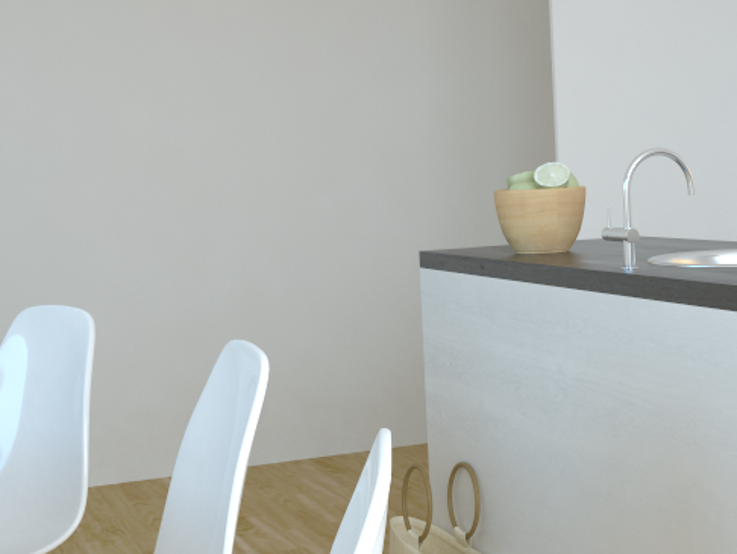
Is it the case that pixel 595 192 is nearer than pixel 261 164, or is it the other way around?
pixel 595 192

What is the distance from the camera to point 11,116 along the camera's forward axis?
505 cm

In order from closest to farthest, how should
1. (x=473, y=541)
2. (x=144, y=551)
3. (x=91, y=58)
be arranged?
(x=473, y=541) < (x=144, y=551) < (x=91, y=58)

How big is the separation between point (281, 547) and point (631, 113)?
70.4 inches

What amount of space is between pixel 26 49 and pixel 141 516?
177 cm

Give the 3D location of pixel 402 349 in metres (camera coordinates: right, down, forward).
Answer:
(0.14, 0.30, 5.62)

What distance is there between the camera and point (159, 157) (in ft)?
17.2

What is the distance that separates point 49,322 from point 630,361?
4.00ft

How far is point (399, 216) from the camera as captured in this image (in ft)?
18.3

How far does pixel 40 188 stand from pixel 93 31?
0.63m

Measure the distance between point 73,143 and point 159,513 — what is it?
1428 millimetres

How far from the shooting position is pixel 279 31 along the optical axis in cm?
537

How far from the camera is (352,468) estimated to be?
208 inches

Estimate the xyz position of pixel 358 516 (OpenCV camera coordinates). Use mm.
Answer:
(-9, 236, 1349)

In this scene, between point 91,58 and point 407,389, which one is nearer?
point 91,58

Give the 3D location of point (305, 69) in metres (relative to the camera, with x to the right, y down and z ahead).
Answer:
(-0.25, -0.84, 5.41)

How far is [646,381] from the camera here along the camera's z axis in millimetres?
2261

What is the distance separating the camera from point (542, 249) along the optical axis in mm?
2905

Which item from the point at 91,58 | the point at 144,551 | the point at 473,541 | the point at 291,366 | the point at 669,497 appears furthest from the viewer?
the point at 291,366

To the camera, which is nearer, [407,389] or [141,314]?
[141,314]

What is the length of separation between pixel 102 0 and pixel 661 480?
3548 millimetres

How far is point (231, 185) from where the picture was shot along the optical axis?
17.5 feet

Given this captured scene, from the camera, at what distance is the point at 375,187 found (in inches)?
218
